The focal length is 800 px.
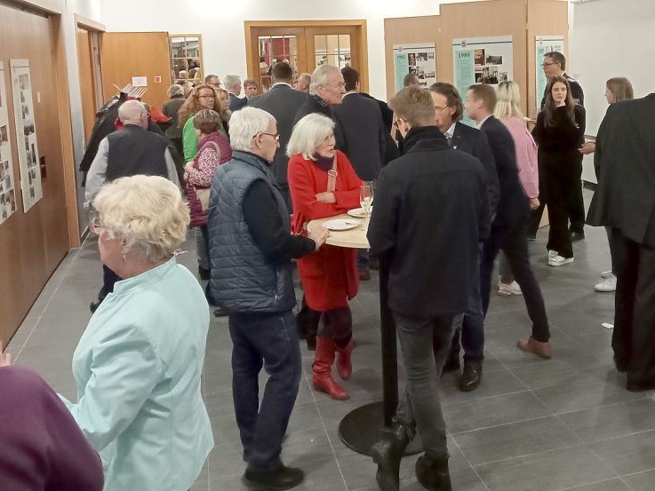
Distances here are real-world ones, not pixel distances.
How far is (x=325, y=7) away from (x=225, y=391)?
9.13m

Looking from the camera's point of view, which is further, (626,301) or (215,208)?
(626,301)

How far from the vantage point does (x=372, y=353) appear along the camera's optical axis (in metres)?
4.63

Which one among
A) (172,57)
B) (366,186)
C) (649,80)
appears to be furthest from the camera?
(172,57)

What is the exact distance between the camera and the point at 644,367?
154 inches

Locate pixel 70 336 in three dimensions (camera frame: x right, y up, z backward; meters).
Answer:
(-1.66, -0.59, -5.22)

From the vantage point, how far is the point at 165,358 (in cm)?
181

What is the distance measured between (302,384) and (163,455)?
2361 millimetres

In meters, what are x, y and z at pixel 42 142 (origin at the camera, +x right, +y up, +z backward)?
(-2.40, 0.87, -6.78)

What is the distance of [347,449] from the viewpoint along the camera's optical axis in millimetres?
3503

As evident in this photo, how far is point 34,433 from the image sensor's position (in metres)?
1.25

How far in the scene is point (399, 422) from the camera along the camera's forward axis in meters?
3.23

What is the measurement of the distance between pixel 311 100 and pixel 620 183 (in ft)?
8.30

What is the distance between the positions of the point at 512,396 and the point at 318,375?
99 centimetres

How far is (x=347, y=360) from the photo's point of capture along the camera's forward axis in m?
4.26

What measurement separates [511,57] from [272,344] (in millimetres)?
5393

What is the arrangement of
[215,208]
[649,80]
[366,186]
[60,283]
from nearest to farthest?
1. [215,208]
2. [366,186]
3. [60,283]
4. [649,80]

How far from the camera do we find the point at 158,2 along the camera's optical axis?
1169 cm

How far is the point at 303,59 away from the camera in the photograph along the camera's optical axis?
12308 mm

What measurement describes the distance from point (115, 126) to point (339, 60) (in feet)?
20.1

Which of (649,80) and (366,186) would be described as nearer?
(366,186)

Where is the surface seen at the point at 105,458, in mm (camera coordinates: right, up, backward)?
(-526, -506, -1905)

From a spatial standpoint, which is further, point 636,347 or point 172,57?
point 172,57
